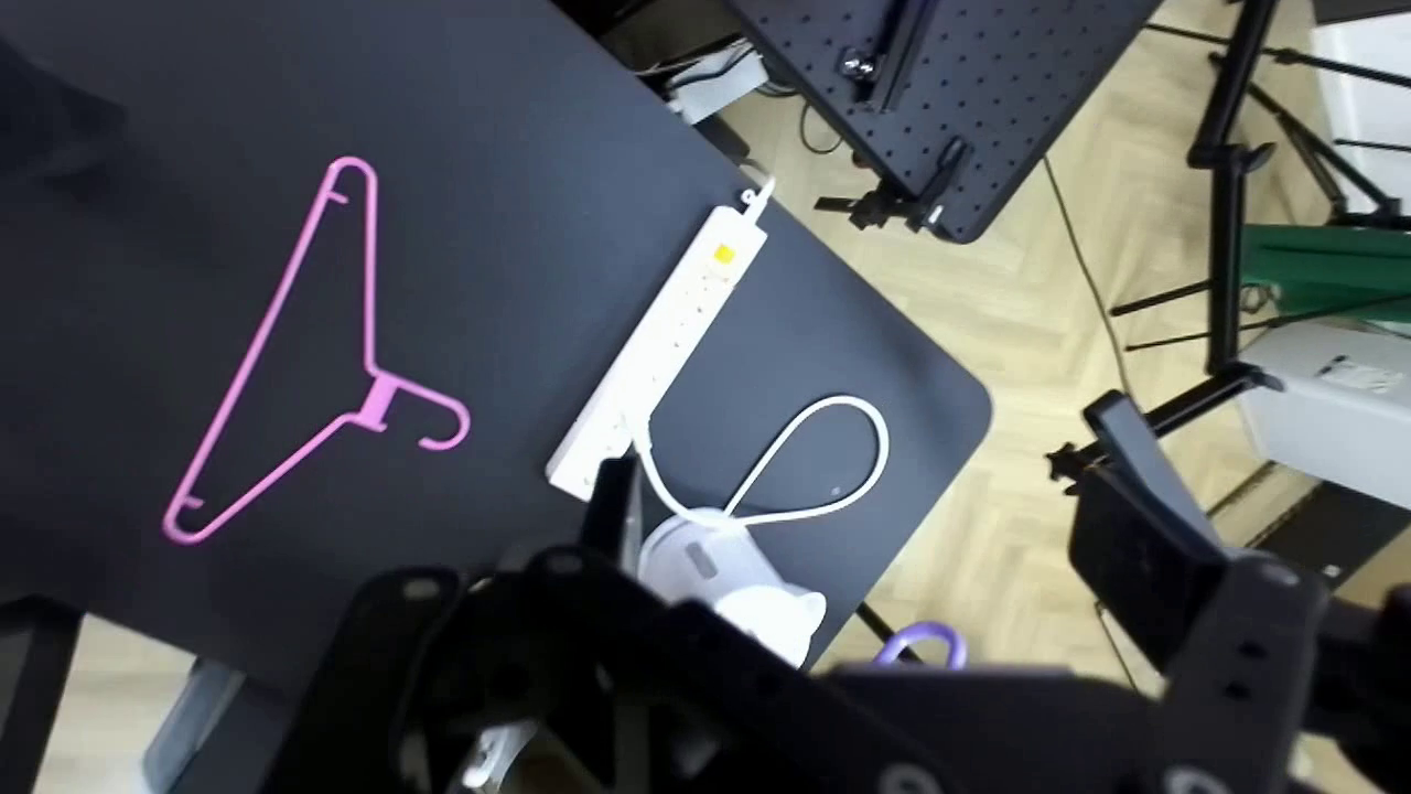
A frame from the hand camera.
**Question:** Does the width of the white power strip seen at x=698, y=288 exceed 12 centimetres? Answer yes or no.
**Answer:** no

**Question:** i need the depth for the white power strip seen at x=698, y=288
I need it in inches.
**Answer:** 31.4 inches

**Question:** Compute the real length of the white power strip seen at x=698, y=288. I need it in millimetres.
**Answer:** 368 millimetres

